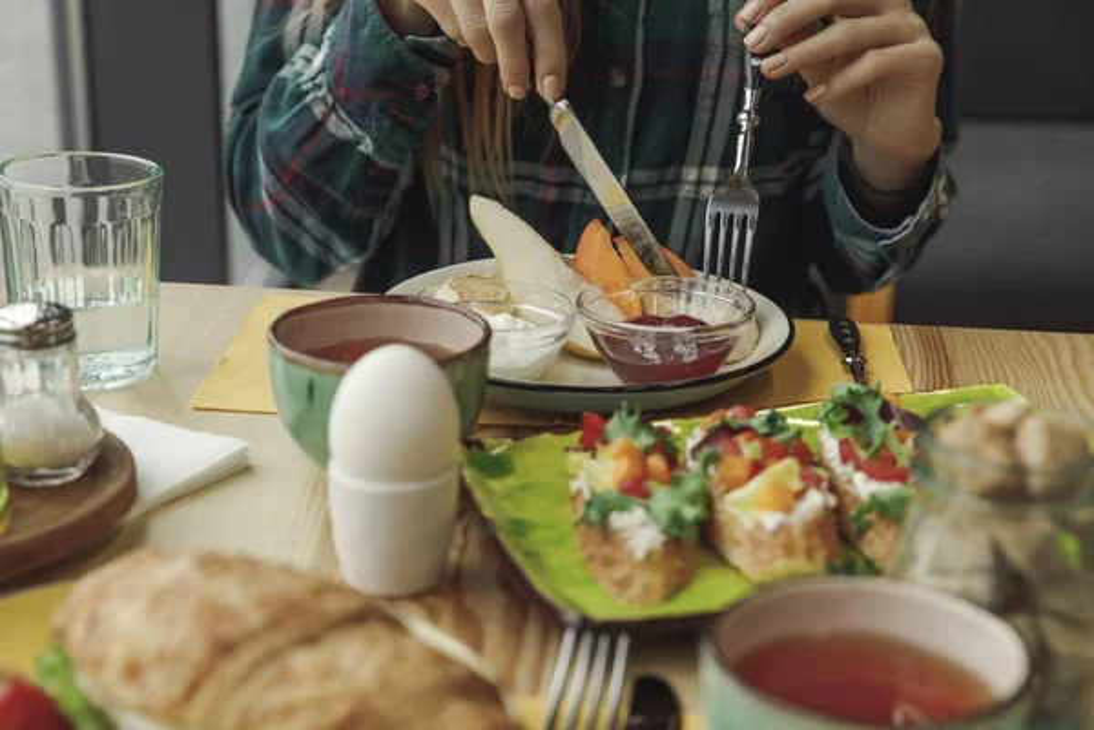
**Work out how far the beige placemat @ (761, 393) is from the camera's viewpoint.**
1.19 m

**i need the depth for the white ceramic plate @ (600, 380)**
1.19 m

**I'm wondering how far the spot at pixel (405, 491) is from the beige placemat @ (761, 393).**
0.31 m

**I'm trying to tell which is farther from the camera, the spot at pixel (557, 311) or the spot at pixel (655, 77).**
the spot at pixel (655, 77)

